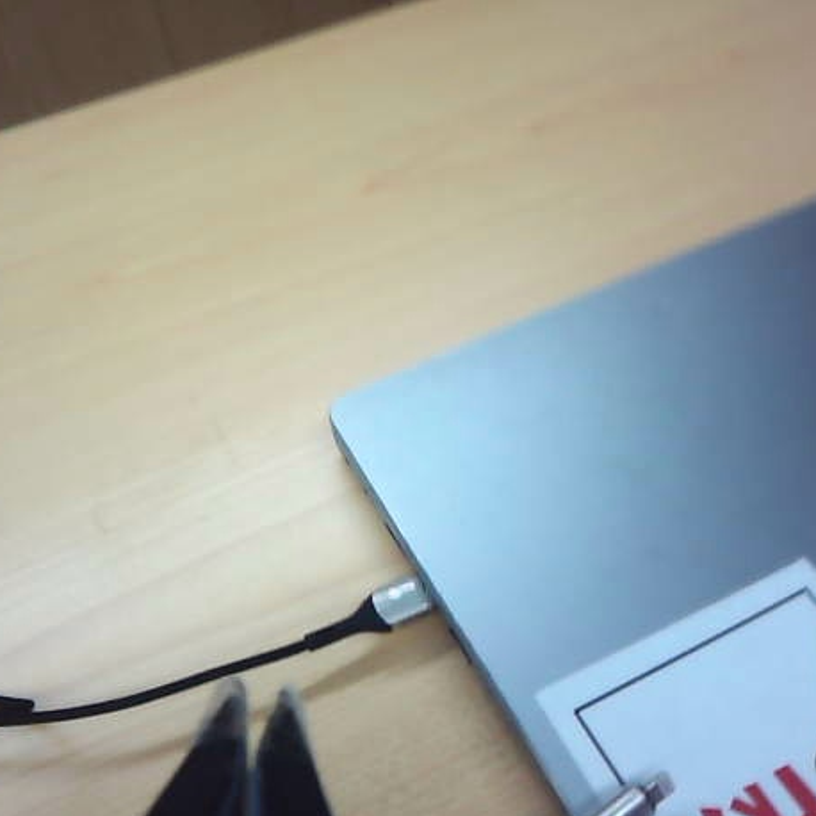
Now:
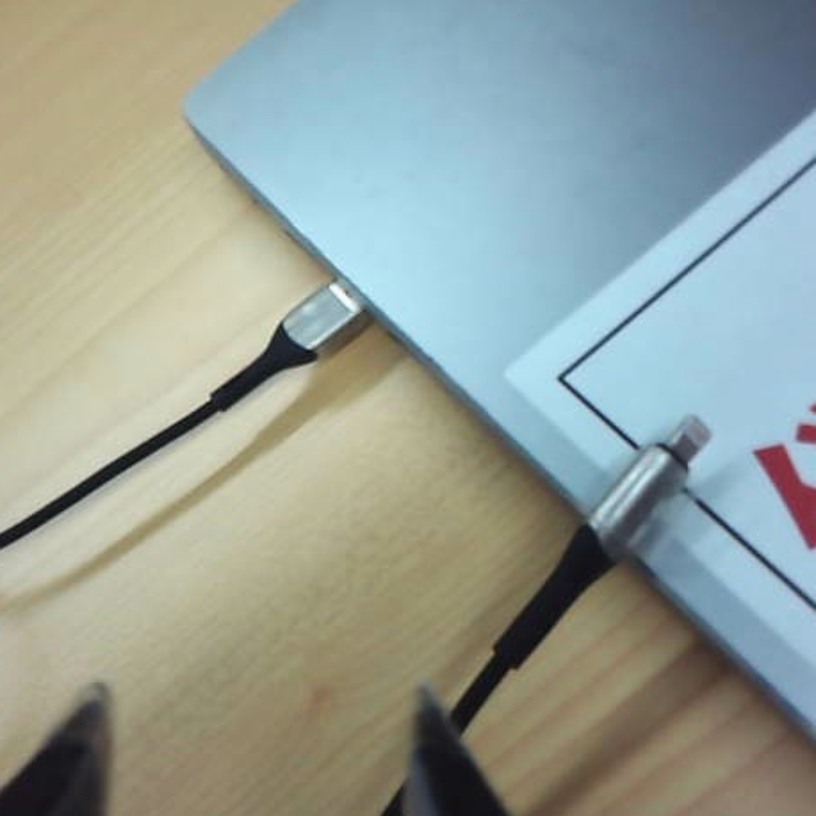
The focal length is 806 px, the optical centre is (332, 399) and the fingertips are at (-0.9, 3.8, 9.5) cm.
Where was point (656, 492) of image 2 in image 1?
out of view
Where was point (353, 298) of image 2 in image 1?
[429, 594]
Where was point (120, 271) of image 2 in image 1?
[244, 506]
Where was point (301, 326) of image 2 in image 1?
[386, 605]
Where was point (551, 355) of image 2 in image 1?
[571, 692]
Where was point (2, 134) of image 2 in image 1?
[173, 365]
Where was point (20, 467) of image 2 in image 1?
[125, 643]
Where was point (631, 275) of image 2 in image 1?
[636, 649]
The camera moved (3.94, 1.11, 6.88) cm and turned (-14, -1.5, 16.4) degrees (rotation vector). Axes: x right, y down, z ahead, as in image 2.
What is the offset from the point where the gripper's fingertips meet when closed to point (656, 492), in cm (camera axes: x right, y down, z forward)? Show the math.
Match in image 1: out of view, so can't triangulate
Depth ≈ 13.2 cm
Right of the camera = (x − centre x) × depth / focal length = (656 − 332) × 13.2 / 806 = 5.3 cm
Down from the camera = (y − centre y) × depth / focal length = (492 − 399) × 13.2 / 806 = 1.5 cm
From the fingertips = (right, down, depth) − fingertips = (5.3, 1.5, 13.2) − (-0.9, 3.8, 9.5) = (6.2, -2.3, 3.7) cm
Between the fingers? no
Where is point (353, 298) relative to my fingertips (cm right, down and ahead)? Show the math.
Match in image 1: (429, 594)
Lens distortion: small
Without the rotation = (429, 594) rotated by (14, 1.5, -16.4) degrees = (470, 359)
Disparity in x = 470 − 353 = 117 px
Pixels from centre = 470 − 332 = 138 px
Depth = (focal length × move right − pixels from centre × move ahead) / disparity = (806 × 3.94 − 138 × 6.88) / 117 = (3175.64 − 949.44) / 117 = 2226.2 / 117 = 19.0 cm
Right of the camera = (x − centre x) × depth / focal length = (353 − 332) × 19.0 / 806 = 0.5 cm
Down from the camera = (y − centre y) × depth / focal length = (298 − 399) × 19.0 / 806 = -2.4 cm
From the fingertips = (right, down, depth) − fingertips = (0.5, -2.4, 19.0) − (-0.9, 3.8, 9.5) = (1.4, -6.2, 9.5) cm
Between the fingers? no
